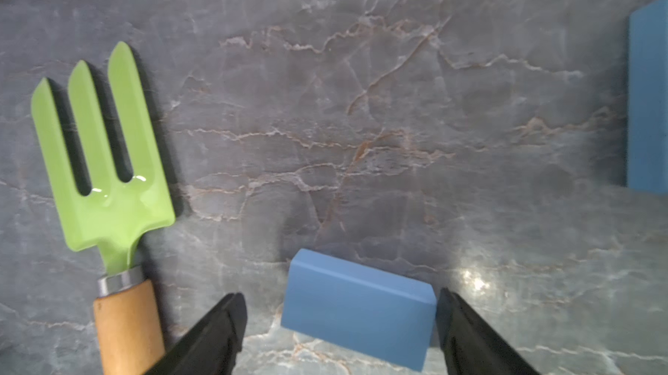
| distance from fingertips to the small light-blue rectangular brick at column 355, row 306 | 0.9 cm |
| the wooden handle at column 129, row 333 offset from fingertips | 9.2 cm to the left; 2.2 cm down; 0.5 cm forward |
